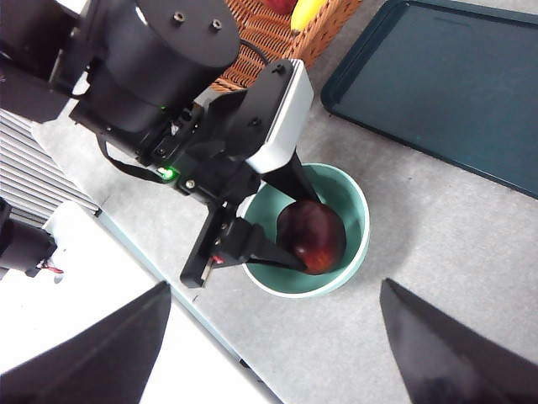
(1) Horizontally in the image, is the dark tray at (438, 76) on the left or the right of the green bowl at (339, 191)?
Solution: right
(2) If the robot picked up the dark tray at (438, 76), which horizontal direction would it need to carry it to reach the plum at (311, 231)?
Solution: left
(3) With respect to the picture, does the plum at (311, 231) head down or up to reach the dark tray at (438, 76)?
Solution: up
